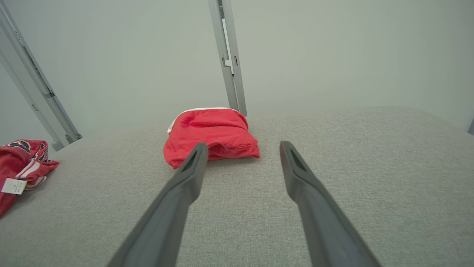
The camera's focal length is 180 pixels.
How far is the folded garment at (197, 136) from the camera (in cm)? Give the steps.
Physical size ≈ 15.3 cm
Edge pixels: (166, 141), (248, 130)
Size in the image = √((248 − 166)² + (141 − 130)²) = 83 px
Depth = focal length × physical size / size in the image = 180 × 15.3 / 83 = 33.2 cm
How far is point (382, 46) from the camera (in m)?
0.617
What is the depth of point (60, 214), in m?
0.296
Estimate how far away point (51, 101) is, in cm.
97.7
